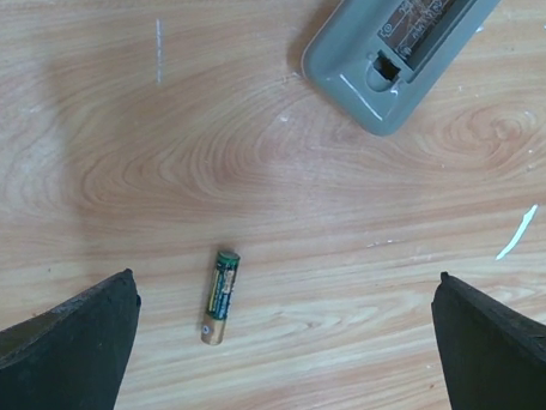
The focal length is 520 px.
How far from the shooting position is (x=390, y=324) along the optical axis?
0.861ft

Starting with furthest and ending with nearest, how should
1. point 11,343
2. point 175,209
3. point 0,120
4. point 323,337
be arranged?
point 323,337
point 175,209
point 0,120
point 11,343

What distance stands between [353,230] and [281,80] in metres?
0.08

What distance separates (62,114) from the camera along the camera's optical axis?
19.5cm

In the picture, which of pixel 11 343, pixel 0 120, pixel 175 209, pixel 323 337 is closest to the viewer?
pixel 11 343

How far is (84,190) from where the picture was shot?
0.20m

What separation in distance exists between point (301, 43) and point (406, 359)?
0.17m

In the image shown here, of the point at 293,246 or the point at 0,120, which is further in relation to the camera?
the point at 293,246

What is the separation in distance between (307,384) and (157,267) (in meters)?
0.10

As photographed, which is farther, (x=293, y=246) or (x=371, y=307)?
(x=371, y=307)

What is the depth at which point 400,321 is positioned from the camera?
0.865 feet

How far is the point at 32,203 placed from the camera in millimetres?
202

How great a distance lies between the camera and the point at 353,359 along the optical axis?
26.4 centimetres

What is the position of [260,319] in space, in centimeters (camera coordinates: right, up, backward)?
(-0.6, -5.4, -24.3)

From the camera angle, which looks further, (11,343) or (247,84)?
(247,84)

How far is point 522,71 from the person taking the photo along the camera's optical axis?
0.23 m

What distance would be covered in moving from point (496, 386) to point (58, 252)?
17.2cm

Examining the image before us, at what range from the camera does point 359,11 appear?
190mm

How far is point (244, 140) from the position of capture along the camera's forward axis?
0.703ft

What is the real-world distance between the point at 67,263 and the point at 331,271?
0.12 meters

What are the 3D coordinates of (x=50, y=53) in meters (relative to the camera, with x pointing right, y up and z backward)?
(-0.079, 0.054, -0.188)

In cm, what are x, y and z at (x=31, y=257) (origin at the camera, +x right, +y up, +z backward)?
(-9.6, -2.1, -20.9)

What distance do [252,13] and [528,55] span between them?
0.419 feet
